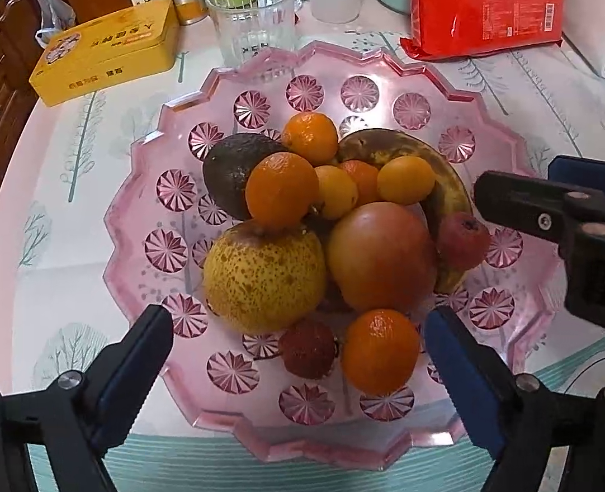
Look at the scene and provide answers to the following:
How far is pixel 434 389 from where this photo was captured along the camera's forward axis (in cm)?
16.5

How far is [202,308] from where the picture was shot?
197mm

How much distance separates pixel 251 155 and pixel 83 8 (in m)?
0.480

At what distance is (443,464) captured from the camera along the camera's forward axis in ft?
0.620

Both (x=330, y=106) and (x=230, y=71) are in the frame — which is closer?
(x=230, y=71)

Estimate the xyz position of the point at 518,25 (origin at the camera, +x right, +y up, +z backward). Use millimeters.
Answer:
(263, 256, -287)

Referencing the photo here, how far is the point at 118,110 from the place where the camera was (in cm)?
30.5

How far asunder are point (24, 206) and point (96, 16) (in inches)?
13.58

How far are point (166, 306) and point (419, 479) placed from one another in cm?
20.0

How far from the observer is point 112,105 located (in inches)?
12.15

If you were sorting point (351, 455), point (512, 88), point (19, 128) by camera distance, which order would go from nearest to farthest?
point (351, 455), point (512, 88), point (19, 128)

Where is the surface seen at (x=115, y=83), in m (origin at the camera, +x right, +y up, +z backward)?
(-0.214, 0.182, -0.317)

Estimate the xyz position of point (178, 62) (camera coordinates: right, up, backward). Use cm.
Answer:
(-14.0, 20.4, -32.9)

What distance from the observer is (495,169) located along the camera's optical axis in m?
0.212

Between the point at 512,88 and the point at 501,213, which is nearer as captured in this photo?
the point at 501,213

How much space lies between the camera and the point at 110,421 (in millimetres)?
65

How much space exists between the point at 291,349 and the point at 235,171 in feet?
0.347

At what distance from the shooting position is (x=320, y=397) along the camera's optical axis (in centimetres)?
17.2

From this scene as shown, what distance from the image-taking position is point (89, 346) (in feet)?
0.721

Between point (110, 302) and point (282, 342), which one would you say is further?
point (110, 302)

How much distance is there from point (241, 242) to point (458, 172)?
16.4cm

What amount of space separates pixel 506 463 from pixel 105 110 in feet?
1.330

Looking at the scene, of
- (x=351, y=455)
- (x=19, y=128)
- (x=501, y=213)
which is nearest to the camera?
(x=501, y=213)
